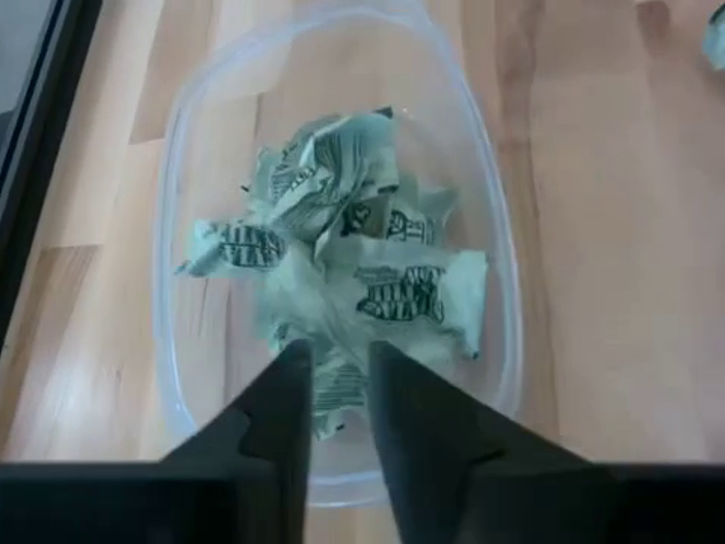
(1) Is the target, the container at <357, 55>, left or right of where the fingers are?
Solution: right
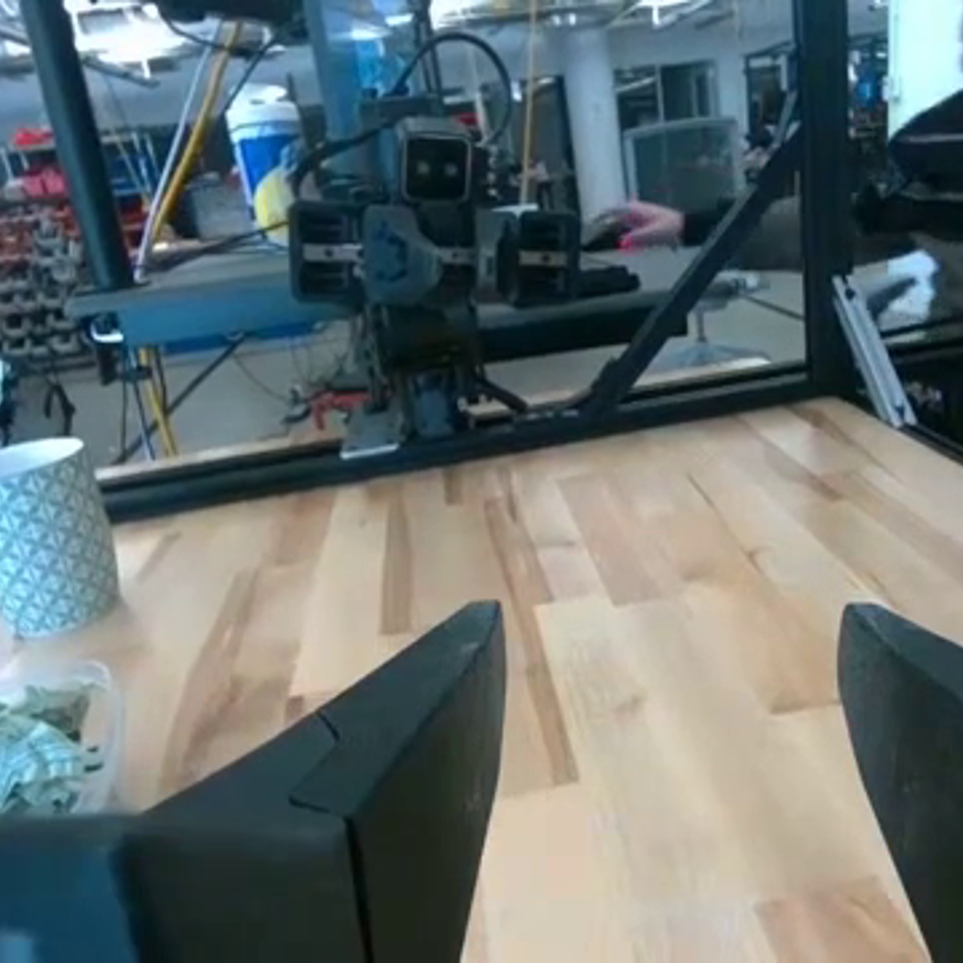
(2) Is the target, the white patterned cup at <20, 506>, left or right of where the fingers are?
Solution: left
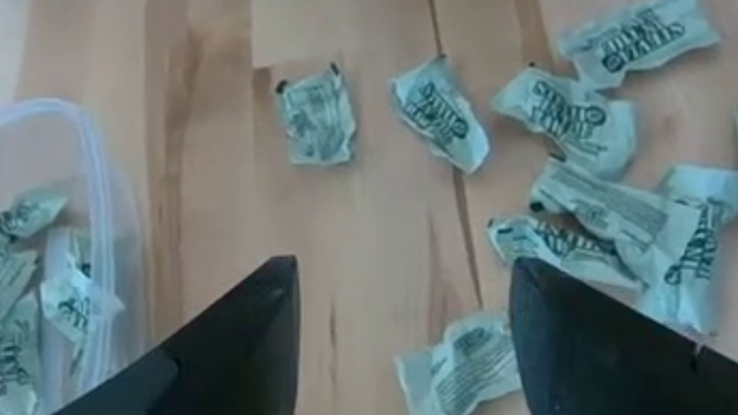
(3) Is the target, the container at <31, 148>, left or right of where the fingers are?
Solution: left
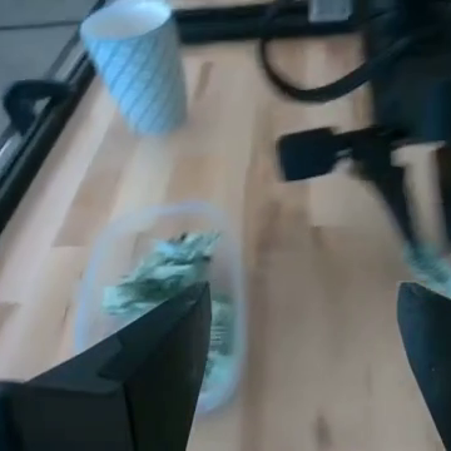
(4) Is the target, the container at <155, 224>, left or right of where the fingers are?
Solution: left
